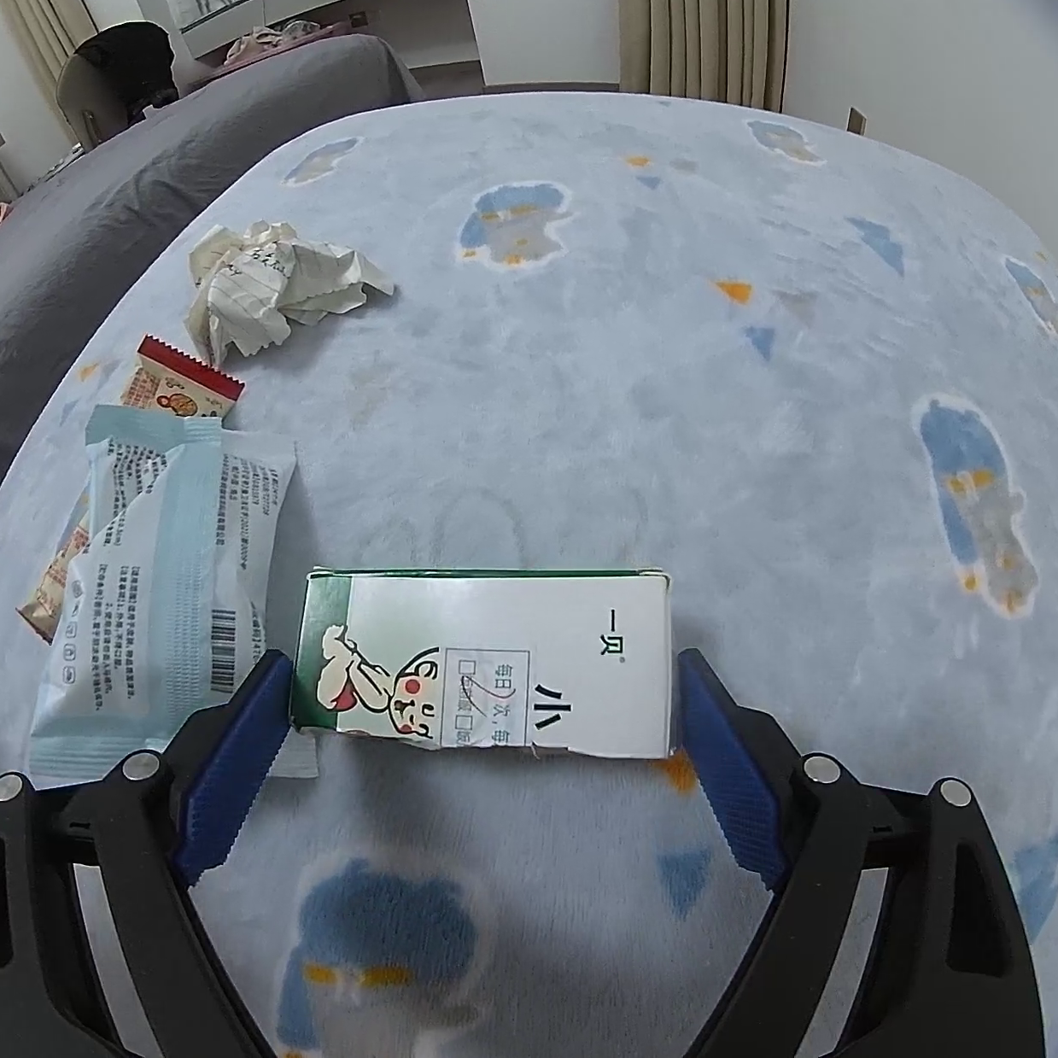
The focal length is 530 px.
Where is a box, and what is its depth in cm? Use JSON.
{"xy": [425, 658], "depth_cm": 10.5}
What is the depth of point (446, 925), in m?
0.100
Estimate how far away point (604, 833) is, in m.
0.105
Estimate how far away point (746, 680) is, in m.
0.115
